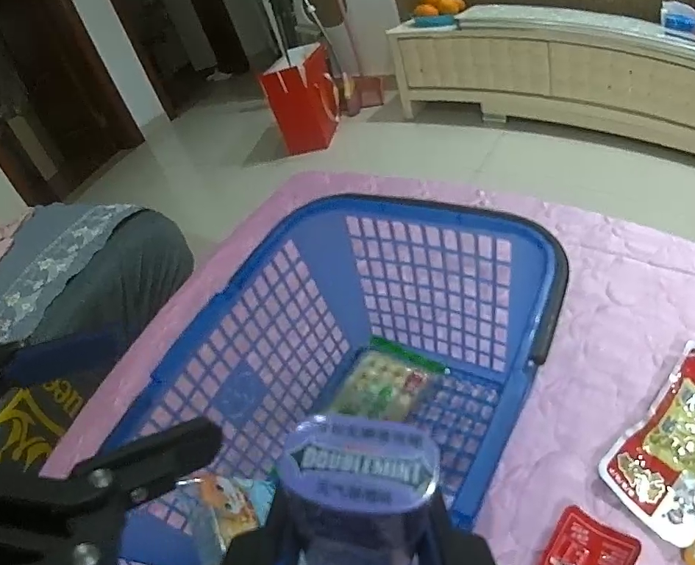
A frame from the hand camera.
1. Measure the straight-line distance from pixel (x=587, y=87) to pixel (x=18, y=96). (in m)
About 3.577 meters, straight-line.
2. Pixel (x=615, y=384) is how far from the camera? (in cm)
Somewhere near 27.5 centimeters.
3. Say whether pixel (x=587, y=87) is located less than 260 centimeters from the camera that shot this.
yep
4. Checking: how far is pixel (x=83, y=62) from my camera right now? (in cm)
About 217.6 centimeters.
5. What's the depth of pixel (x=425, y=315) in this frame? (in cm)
Looks like 31.2 centimeters.
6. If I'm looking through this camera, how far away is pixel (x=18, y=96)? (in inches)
I'd say 100.2 inches.
